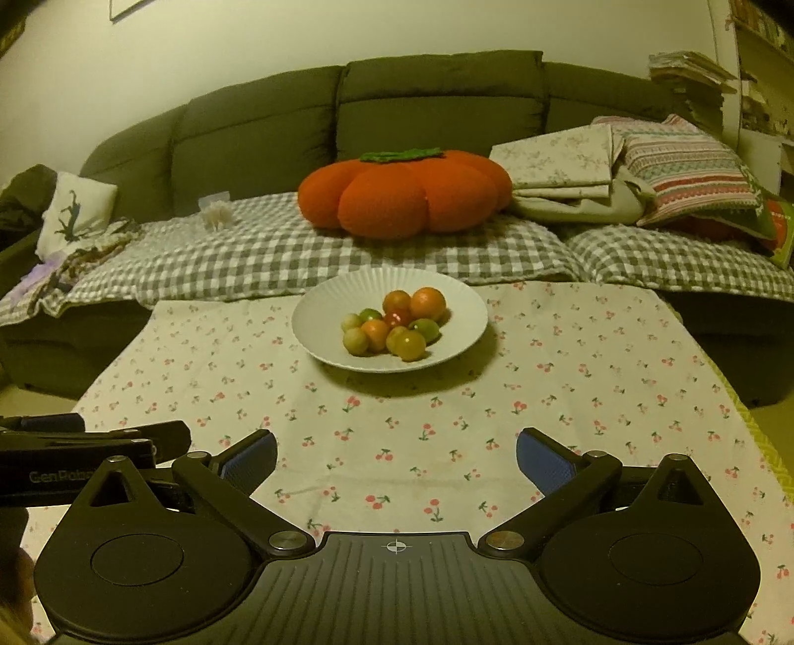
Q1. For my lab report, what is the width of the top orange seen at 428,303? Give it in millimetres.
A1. 39 mm

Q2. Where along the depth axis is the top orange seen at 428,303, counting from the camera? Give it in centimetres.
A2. 39.1 cm

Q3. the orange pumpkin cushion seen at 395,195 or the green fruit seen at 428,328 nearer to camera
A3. The green fruit

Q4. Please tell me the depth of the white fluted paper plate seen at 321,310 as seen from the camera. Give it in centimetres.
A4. 41.9 cm

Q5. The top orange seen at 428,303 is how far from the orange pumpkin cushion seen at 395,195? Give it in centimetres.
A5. 18.0 cm

